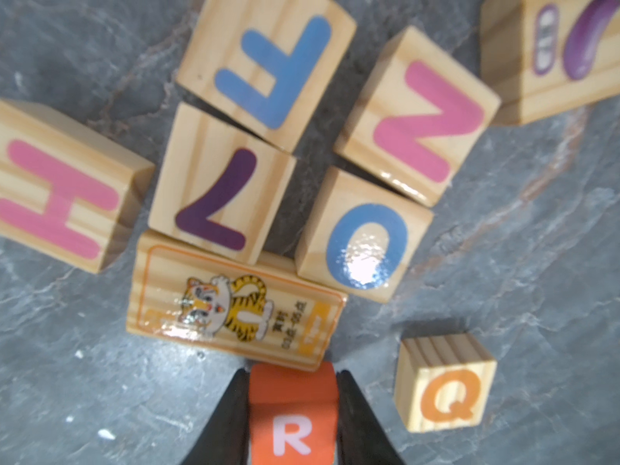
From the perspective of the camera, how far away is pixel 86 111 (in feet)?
0.22

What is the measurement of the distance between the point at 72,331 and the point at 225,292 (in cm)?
6.1

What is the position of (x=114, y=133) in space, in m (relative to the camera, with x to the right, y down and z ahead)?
(-0.054, -0.026, 0.069)

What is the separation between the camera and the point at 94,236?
0.208ft

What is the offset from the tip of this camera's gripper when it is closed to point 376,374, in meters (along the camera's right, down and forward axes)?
(0.031, 0.004, 0.014)

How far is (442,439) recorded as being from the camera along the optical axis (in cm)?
12.8

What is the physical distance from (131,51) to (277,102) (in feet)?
0.13

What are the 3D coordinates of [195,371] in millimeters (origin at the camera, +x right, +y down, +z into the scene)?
(-44, 49, 97)

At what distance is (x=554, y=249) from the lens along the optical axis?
3.99 inches

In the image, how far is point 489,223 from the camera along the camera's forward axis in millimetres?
94

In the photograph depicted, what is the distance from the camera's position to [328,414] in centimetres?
8.2

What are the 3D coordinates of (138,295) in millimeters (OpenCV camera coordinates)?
(-47, 16, 69)

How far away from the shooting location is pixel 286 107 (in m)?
0.06

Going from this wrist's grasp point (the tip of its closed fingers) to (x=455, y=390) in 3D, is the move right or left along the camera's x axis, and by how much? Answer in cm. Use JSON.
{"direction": "right", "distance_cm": 5.7}

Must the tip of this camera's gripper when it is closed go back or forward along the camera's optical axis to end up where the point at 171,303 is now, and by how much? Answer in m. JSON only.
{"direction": "back", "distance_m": 0.024}

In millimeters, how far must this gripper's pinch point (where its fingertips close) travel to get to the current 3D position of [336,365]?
17

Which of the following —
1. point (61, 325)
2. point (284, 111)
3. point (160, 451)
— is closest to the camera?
point (284, 111)

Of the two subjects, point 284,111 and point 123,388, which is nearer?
point 284,111

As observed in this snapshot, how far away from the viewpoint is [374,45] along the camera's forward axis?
0.07m

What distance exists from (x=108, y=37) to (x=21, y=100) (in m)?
0.03

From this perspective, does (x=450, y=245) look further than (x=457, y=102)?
Yes

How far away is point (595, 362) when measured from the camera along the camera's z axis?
0.407ft

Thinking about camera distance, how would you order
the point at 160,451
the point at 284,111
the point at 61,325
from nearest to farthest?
the point at 284,111 → the point at 61,325 → the point at 160,451

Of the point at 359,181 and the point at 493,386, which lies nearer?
the point at 359,181

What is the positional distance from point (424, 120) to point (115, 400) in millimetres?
138

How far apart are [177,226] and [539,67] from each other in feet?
0.32

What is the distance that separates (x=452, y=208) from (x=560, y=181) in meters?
0.04
